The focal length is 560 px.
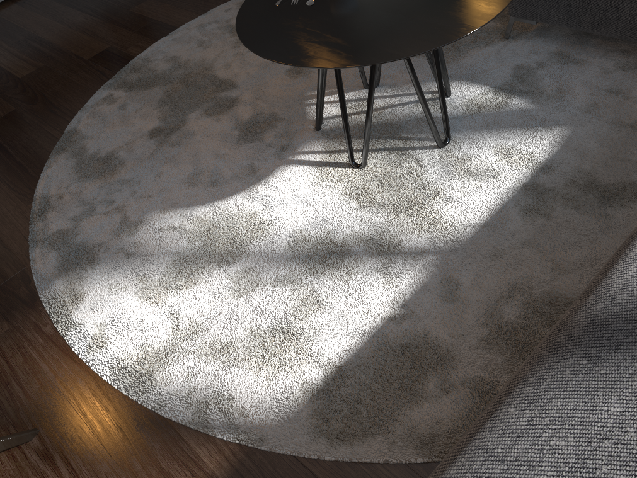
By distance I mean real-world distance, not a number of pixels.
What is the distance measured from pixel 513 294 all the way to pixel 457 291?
5.6 inches

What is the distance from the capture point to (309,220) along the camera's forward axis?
5.79 feet

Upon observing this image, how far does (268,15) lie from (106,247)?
0.91m

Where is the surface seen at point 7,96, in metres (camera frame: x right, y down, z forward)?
(-1.55, -0.71, 2.85)

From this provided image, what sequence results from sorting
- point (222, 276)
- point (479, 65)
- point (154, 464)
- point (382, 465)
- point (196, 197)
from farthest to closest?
point (479, 65), point (196, 197), point (222, 276), point (154, 464), point (382, 465)

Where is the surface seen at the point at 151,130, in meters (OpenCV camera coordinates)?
(-0.69, -0.45, 2.34)

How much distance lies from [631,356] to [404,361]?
61cm

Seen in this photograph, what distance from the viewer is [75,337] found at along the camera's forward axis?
1611mm

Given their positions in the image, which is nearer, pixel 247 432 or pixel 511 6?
pixel 247 432

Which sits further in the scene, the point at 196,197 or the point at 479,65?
the point at 479,65

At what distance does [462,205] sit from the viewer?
1682mm

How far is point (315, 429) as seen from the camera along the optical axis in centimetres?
127

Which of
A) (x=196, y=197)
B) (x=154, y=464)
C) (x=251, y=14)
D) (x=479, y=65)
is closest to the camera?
(x=154, y=464)

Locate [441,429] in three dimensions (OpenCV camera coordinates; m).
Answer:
(0.27, 0.42, 1.21)

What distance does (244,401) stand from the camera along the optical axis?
4.44 feet

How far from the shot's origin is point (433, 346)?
53.6 inches

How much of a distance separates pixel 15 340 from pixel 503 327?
141 centimetres

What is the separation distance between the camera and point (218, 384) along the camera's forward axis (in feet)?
4.59

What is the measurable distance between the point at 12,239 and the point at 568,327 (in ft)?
6.20

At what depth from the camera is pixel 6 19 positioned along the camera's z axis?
3624mm

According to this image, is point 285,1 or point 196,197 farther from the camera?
point 196,197

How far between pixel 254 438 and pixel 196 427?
0.16 meters

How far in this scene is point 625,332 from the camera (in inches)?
33.0
